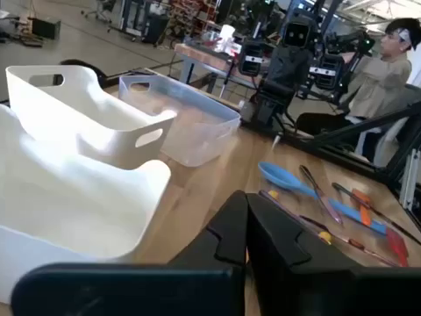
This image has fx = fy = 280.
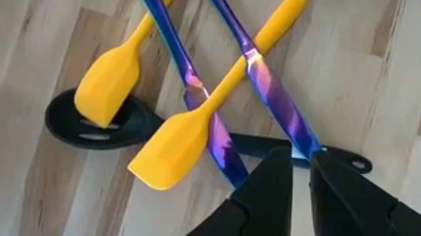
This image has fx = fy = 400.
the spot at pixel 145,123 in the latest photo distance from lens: 33.4 cm
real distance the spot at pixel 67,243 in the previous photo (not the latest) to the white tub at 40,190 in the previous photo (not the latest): 8.5 cm
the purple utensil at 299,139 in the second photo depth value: 31.4 cm
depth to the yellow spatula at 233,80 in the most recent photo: 32.7 cm
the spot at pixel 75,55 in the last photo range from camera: 36.0 cm
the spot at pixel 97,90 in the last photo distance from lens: 33.9 cm
